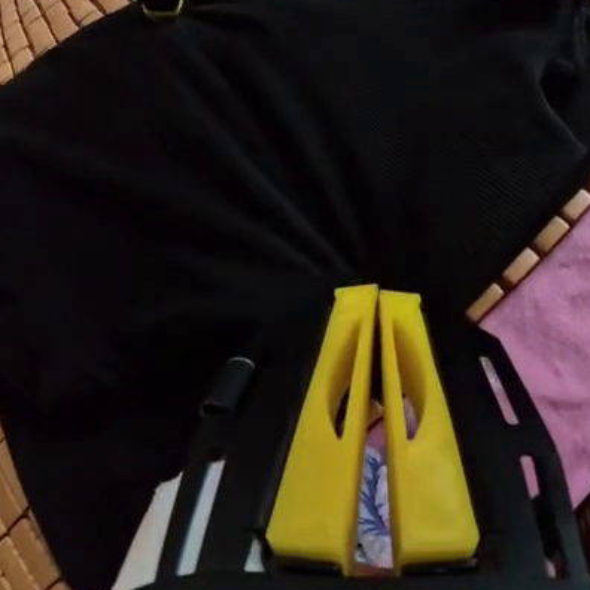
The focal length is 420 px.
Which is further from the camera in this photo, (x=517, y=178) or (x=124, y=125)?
(x=124, y=125)

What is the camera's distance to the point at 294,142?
239mm

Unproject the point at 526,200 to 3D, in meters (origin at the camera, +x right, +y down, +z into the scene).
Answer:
(0.128, -0.054, 0.206)

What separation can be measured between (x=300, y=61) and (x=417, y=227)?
0.457ft

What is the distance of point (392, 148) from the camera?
0.745 ft

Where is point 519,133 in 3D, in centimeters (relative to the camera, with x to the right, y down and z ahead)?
(12.9, -9.7, 21.2)

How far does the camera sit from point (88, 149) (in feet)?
0.882

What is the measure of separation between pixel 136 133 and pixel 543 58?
0.277 m

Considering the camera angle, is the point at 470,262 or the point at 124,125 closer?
the point at 470,262

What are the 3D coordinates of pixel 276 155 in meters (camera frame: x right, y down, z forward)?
(-0.013, -0.082, 0.242)

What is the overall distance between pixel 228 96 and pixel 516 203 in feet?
0.626

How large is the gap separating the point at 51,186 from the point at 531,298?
1.045 ft

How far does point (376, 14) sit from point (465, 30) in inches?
2.54

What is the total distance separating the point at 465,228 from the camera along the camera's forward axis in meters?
0.208

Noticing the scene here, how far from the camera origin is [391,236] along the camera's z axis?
0.717 ft

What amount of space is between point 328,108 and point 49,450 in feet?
0.878

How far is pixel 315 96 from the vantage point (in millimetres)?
245

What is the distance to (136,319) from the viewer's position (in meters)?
0.229

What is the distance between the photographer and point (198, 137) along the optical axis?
25.0 cm

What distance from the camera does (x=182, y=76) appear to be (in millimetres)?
265
